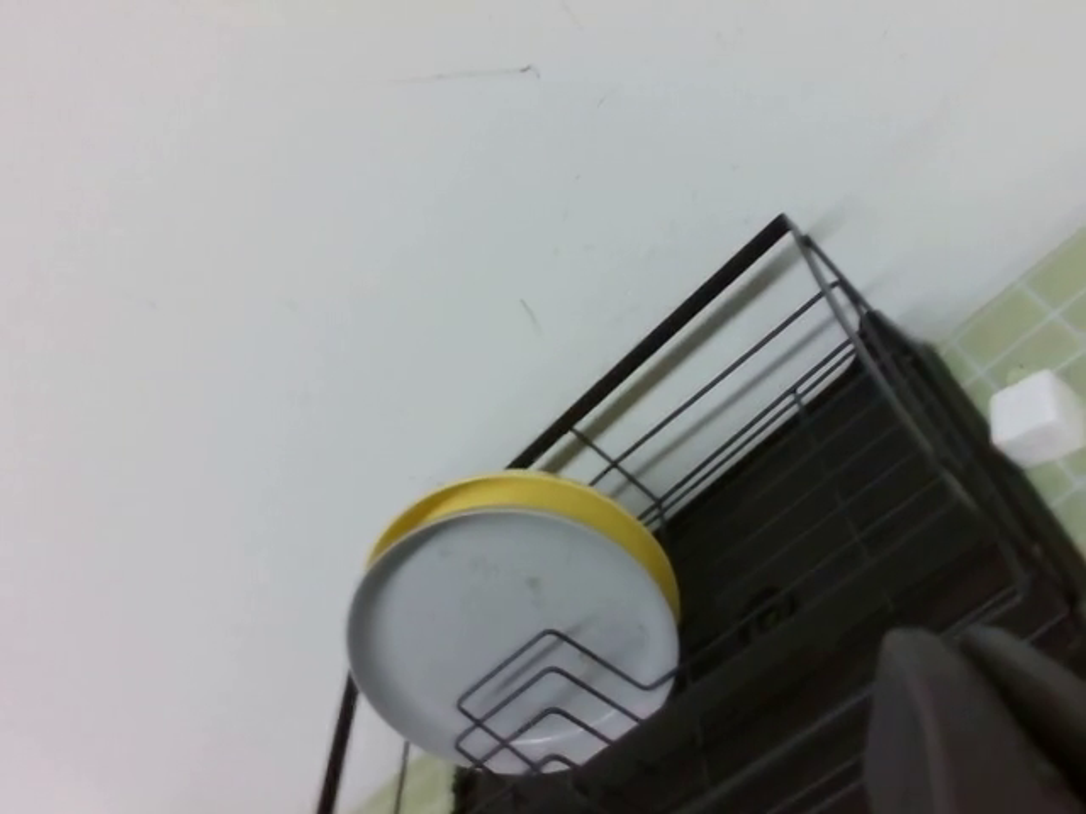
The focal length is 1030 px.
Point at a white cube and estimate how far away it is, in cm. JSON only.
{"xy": [1039, 424], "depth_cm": 51.8}
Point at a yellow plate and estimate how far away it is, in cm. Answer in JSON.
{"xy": [518, 487], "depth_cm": 58.3}
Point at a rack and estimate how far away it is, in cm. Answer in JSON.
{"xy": [854, 509], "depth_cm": 59.6}
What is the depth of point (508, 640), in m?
0.62
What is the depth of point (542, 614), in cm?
61.4
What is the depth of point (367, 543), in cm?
80.0
